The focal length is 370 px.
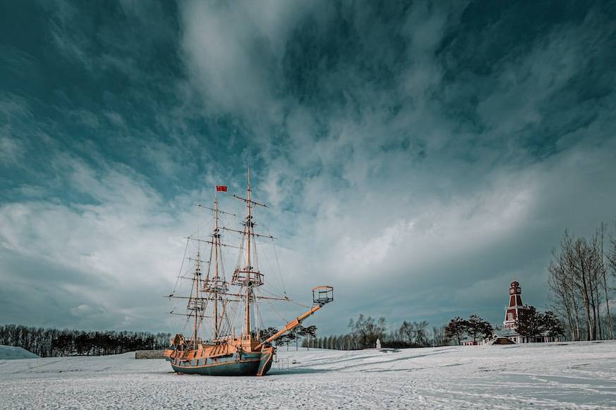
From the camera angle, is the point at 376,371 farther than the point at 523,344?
No

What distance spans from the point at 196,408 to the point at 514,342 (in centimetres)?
7917

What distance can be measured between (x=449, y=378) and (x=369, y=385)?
5205 millimetres

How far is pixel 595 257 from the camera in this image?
51594 mm

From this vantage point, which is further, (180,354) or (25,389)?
(180,354)

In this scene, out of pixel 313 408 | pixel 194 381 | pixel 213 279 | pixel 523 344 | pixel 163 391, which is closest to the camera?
pixel 313 408

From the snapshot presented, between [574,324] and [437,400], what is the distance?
2249 inches

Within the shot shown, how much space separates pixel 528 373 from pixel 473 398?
1081cm

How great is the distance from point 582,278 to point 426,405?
52.2 m

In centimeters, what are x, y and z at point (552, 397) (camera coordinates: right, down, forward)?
(824, 650, 1243)

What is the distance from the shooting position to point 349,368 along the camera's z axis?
4122cm

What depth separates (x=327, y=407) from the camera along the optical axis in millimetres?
12289

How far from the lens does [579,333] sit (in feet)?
178

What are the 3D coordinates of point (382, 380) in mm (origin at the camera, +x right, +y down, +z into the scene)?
(4462, 10482, 21984)

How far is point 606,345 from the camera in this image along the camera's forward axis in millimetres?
36781

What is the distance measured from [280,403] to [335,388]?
5253 millimetres

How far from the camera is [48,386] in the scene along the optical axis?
25.7 metres

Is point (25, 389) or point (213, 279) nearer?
point (25, 389)

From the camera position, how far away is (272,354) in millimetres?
38125

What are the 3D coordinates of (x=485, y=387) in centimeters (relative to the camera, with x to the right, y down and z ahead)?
(757, 781, 1574)

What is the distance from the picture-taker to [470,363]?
3369 centimetres

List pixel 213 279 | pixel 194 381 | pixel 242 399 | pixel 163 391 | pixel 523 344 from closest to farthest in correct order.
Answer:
1. pixel 242 399
2. pixel 163 391
3. pixel 194 381
4. pixel 523 344
5. pixel 213 279

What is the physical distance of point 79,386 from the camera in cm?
2448
